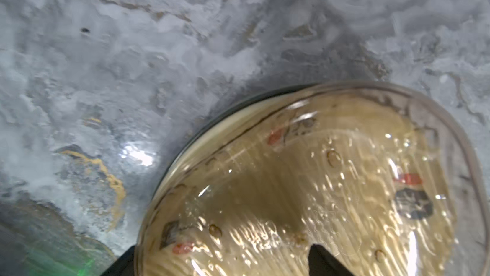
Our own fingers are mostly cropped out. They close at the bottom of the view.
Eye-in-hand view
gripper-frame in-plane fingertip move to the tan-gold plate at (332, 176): 5cm right, 3cm up
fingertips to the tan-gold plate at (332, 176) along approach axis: 2cm
